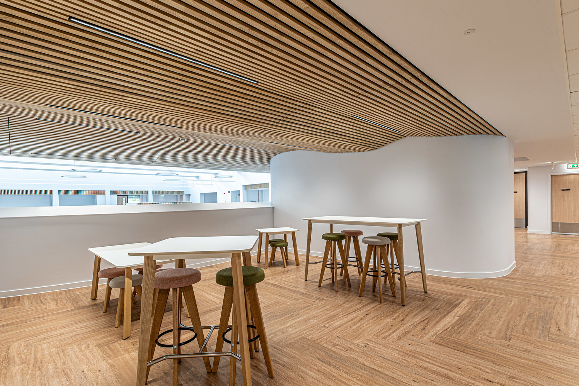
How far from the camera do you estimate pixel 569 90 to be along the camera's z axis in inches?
123

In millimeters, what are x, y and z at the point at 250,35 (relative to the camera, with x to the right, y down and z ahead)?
(-260, -1045, 2078)

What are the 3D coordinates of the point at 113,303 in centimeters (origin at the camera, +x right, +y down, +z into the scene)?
(-240, 151, 427)

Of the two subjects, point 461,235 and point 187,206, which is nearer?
point 461,235

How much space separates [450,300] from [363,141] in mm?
2913

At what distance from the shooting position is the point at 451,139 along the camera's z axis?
5348 millimetres

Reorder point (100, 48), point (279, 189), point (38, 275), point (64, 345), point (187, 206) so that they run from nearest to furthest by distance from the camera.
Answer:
1. point (100, 48)
2. point (64, 345)
3. point (38, 275)
4. point (187, 206)
5. point (279, 189)

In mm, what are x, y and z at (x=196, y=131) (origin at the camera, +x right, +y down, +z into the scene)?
(-1422, -943, 4789)

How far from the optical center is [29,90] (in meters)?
2.93

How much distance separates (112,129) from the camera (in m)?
4.79

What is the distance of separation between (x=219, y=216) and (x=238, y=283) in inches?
196

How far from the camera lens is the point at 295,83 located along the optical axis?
9.52 ft

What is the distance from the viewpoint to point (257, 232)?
25.6ft

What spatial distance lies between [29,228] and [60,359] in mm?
2842

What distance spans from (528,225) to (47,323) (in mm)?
13335

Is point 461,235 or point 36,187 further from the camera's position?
point 36,187

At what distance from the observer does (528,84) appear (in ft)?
9.59

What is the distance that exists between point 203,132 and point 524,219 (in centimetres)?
1300

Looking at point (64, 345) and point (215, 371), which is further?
point (64, 345)

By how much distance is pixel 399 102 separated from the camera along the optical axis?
3484 millimetres

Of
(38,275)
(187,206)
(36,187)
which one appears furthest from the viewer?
(36,187)

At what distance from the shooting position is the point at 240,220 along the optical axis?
24.1 feet

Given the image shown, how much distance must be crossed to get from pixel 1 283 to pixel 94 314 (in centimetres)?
189
